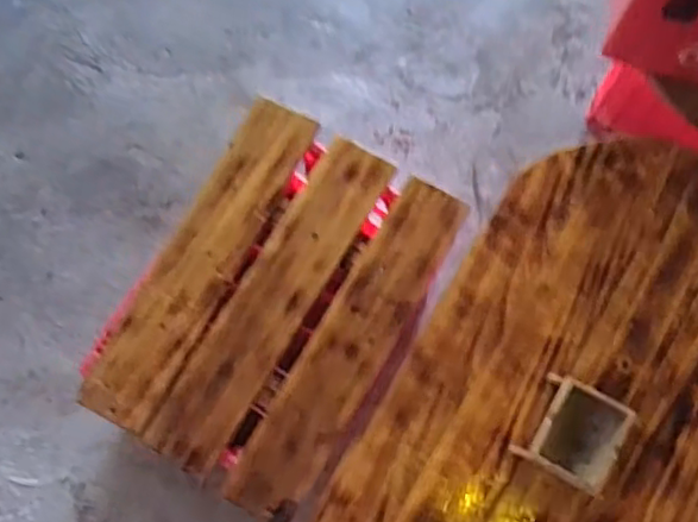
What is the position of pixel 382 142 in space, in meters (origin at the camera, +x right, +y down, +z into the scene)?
(0.054, -0.192, 1.208)

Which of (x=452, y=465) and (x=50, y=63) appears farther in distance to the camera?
(x=50, y=63)

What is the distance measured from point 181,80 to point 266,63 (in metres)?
0.146

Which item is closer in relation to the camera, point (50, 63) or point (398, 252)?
point (398, 252)

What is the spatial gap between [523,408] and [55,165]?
850 mm

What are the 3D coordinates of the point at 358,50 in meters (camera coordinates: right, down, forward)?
(0.016, -0.353, 1.257)

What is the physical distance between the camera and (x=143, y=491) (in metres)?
1.075

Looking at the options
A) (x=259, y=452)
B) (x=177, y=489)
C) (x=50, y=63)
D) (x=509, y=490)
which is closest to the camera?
(x=509, y=490)

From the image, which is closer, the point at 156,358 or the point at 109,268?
the point at 156,358

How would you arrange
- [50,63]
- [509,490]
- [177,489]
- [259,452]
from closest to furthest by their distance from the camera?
[509,490]
[259,452]
[177,489]
[50,63]

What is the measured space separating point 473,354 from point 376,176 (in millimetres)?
265

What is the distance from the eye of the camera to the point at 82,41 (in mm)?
1237

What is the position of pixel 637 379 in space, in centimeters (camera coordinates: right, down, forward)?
(29.0, 11.9, 74.1)

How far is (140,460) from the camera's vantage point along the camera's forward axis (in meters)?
1.068

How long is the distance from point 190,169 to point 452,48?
47.9cm

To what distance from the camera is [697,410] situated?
0.732 meters

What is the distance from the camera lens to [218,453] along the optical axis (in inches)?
32.68

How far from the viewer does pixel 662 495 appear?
71.0 cm

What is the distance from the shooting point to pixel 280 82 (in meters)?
1.268

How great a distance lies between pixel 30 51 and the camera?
4.005 ft

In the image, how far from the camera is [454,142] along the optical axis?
47.77 inches

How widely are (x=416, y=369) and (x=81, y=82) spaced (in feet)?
2.616

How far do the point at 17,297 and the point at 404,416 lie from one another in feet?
2.244
